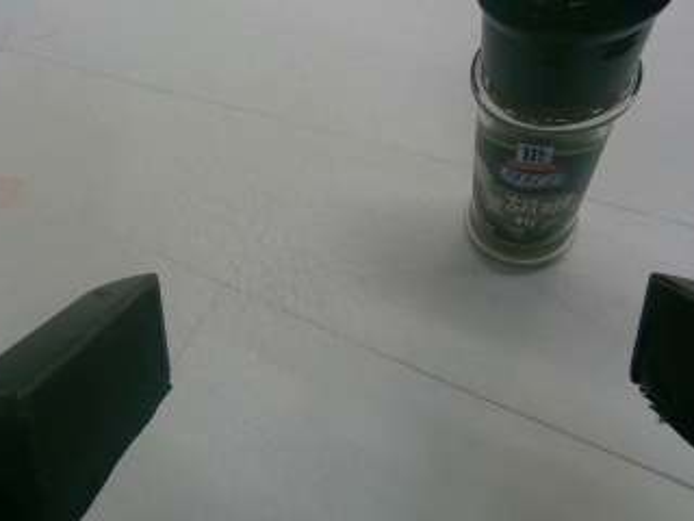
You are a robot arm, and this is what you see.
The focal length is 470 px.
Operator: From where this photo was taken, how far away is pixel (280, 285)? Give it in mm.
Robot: 198 mm
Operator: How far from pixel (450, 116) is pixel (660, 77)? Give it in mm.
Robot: 97 mm
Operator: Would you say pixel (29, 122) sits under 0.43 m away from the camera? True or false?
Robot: true
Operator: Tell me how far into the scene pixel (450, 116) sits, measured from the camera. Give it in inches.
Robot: 8.9 in
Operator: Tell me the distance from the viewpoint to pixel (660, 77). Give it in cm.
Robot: 21.3 cm
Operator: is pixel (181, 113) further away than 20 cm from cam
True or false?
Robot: true
